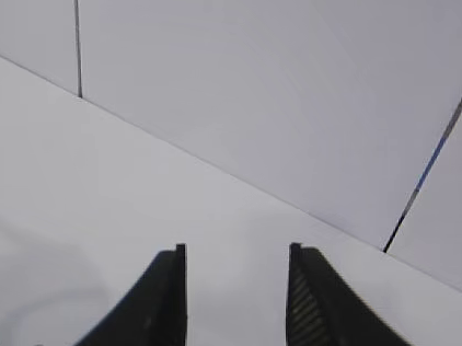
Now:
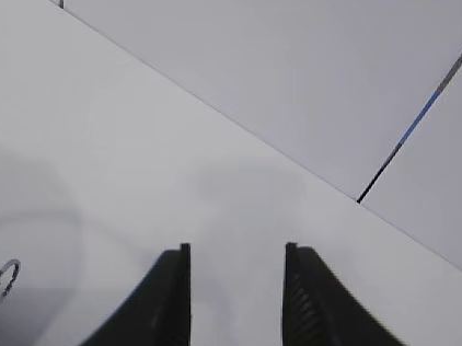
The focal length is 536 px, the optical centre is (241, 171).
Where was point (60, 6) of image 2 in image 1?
[79, 95]
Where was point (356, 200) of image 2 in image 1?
[382, 250]
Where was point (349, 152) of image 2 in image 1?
[367, 203]
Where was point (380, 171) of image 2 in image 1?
[401, 219]
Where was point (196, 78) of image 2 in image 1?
[211, 147]
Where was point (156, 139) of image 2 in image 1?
[176, 211]
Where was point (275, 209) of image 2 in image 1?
hidden
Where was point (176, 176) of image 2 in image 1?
[199, 245]
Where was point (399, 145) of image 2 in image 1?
[415, 191]
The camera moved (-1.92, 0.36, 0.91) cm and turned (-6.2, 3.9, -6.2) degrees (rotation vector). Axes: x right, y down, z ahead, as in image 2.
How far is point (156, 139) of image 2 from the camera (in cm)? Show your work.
In image 1: (176, 211)
Lens distortion: small
Without the rotation = (176, 211) rotated by (6.2, -3.9, 6.2) degrees = (138, 144)
Shift in x = 138 - 156 = -18 px
Pixels from centre = 138 - 241 = -103 px
Depth = (focal length * move right - pixels from centre * move ahead) / shift = (536 * (-1.92) - (-103) * 0.91) / (-18) = (-1029.12 - (-93.73)) / (-18) = -935.39 / (-18) = 52.0 cm
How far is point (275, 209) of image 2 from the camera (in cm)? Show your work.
In image 1: hidden, so can't triangulate
Depth by eye ≈ 50.4 cm
